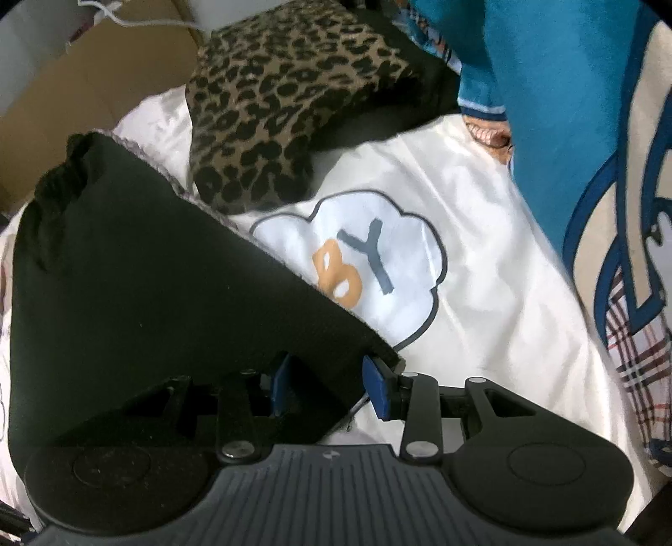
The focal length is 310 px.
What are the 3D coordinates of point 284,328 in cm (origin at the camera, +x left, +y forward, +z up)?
(2.8, 16.9, -2.3)

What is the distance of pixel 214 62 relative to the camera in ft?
0.776

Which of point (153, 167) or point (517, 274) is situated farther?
point (153, 167)

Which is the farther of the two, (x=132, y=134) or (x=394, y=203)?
(x=132, y=134)

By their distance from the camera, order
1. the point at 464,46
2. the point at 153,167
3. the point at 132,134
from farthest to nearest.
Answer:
the point at 132,134 → the point at 153,167 → the point at 464,46

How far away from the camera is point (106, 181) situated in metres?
0.274

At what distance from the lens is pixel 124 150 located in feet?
0.920

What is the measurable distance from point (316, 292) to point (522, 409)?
0.444 feet

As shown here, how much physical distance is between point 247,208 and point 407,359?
163 mm

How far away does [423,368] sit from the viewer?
168mm

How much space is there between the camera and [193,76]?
23.4cm

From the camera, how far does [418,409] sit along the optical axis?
0.075 m

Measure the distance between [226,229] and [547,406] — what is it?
0.783ft

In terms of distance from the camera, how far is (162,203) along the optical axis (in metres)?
0.233

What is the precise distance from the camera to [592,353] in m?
0.141

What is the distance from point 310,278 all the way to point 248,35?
11.12 inches

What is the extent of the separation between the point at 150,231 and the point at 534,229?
0.298 m

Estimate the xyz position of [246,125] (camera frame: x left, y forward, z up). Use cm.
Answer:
(7.3, 22.8, 13.4)

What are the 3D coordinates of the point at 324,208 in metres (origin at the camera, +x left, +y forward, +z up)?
(0.008, 0.221, 0.056)

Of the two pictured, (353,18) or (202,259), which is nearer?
(202,259)

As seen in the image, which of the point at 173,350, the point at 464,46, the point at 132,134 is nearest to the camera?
the point at 173,350

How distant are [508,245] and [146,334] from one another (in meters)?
0.257

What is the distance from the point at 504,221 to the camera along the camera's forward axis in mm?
196
